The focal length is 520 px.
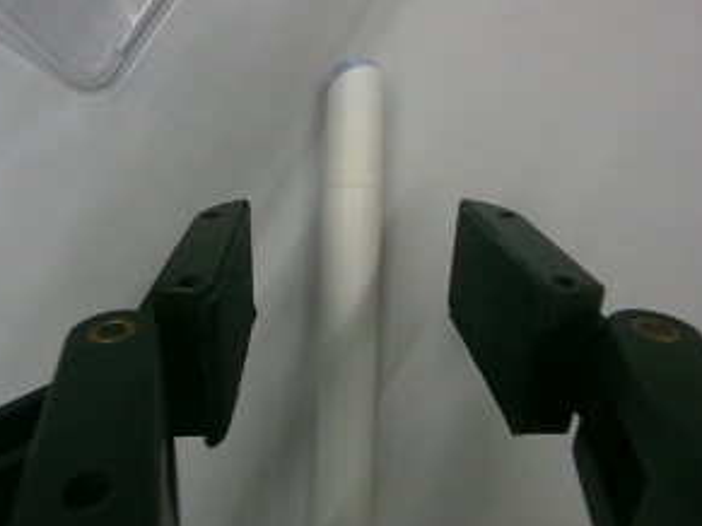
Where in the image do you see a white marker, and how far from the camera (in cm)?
(353, 276), 11.1 cm

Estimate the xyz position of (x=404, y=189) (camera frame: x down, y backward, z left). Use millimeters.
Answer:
(-17, -123, -12)

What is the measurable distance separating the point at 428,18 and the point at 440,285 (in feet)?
0.210

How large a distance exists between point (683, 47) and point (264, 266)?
11.3 centimetres

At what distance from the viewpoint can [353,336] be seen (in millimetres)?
111

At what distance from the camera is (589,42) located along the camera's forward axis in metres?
0.128

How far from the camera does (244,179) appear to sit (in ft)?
0.397

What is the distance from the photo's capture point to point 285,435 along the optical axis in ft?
0.387

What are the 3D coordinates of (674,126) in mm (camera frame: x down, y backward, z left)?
(-32, -128, -76)

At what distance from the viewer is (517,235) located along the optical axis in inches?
3.50

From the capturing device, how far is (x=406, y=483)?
0.119 metres

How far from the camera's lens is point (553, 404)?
82 mm

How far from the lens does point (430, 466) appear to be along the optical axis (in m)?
0.120

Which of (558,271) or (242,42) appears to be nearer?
(558,271)

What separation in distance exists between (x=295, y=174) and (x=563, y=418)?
75mm

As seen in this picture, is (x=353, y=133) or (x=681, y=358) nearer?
(x=681, y=358)

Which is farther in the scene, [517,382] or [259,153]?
[259,153]

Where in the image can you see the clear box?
(61, 22)

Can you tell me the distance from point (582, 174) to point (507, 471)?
0.233ft
